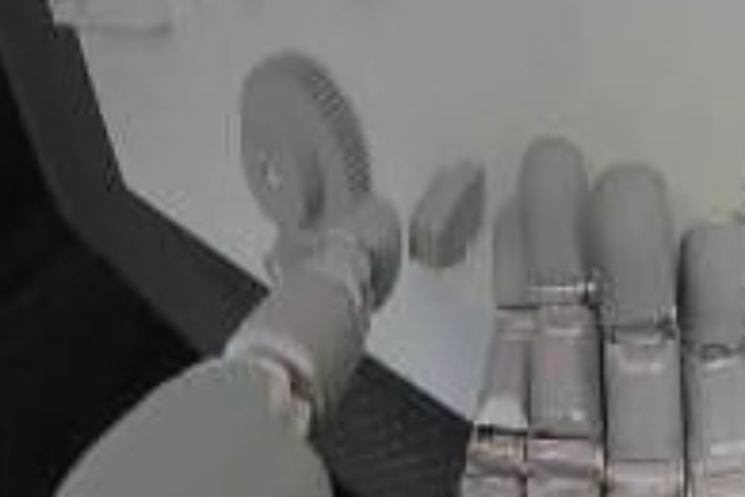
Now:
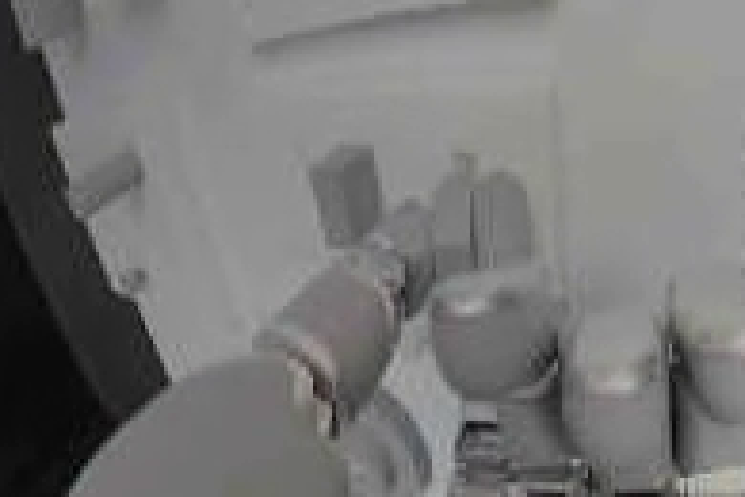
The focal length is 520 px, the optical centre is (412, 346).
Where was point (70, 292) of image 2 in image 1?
[28, 69]
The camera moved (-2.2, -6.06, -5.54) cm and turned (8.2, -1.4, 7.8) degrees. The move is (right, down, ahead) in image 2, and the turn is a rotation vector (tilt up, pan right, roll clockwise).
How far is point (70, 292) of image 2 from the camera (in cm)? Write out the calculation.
In image 1: (28, 69)
Lens distortion: too large to triangulate
Depth by eye: about 49.8 cm
